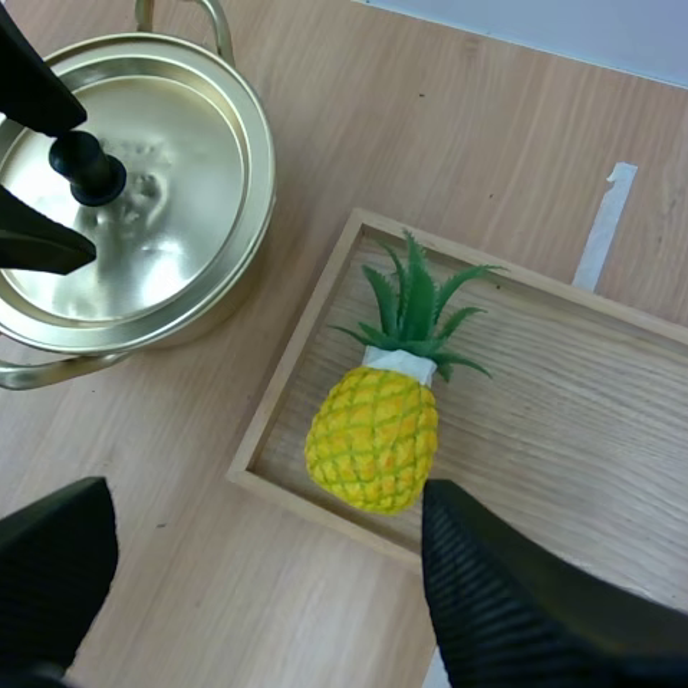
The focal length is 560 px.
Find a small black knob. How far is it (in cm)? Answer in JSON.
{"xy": [95, 175], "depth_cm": 25.0}
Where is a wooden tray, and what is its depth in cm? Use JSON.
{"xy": [622, 437], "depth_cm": 27.4}
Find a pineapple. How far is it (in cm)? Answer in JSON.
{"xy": [371, 444], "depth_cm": 23.1}
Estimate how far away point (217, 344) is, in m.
0.322
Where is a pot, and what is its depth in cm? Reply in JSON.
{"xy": [170, 104], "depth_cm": 27.9}
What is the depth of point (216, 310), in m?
0.294
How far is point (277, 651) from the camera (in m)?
0.279
